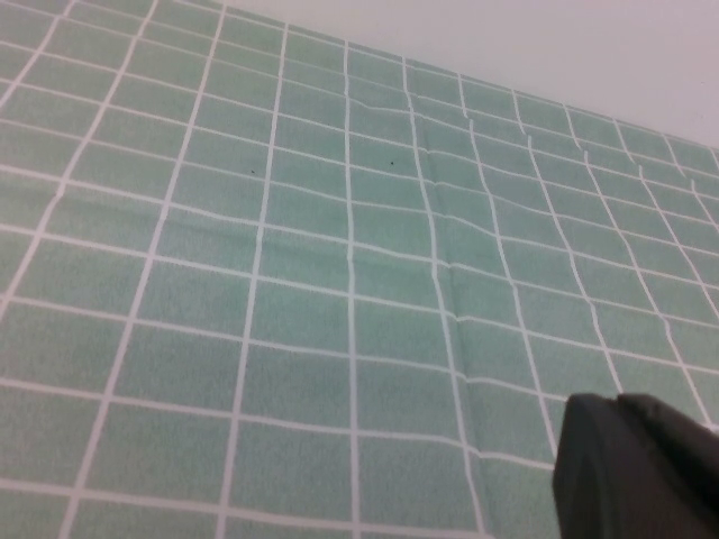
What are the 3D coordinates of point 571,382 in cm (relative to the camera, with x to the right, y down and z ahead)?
(12.0, 5.7, 37.6)

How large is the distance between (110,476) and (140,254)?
130 millimetres

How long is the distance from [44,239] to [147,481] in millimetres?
148

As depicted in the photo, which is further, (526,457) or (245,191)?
(245,191)

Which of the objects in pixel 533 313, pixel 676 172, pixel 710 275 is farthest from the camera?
pixel 676 172

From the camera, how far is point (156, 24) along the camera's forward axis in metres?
0.54

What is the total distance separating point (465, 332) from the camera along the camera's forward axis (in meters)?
0.38

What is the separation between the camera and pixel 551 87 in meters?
0.64

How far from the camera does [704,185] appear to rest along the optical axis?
1.989ft

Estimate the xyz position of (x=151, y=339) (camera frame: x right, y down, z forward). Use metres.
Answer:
(-0.094, 0.029, 0.320)

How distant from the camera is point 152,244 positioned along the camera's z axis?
14.46 inches

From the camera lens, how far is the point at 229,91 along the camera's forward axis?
501 mm

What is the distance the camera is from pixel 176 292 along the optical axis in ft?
1.14

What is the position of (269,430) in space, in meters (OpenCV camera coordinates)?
(-0.037, 0.067, 0.300)

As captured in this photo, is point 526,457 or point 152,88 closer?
point 526,457

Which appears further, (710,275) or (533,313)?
(710,275)

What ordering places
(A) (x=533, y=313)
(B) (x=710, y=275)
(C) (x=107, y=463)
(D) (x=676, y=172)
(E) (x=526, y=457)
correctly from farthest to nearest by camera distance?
(D) (x=676, y=172)
(B) (x=710, y=275)
(A) (x=533, y=313)
(E) (x=526, y=457)
(C) (x=107, y=463)

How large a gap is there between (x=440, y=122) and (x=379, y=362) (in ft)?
0.93

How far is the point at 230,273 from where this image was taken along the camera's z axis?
1.202 ft

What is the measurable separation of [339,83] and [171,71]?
0.14m

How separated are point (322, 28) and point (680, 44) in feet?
1.03

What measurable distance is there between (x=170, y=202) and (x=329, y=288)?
10.6cm

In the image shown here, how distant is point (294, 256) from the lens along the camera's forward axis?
1.284 ft
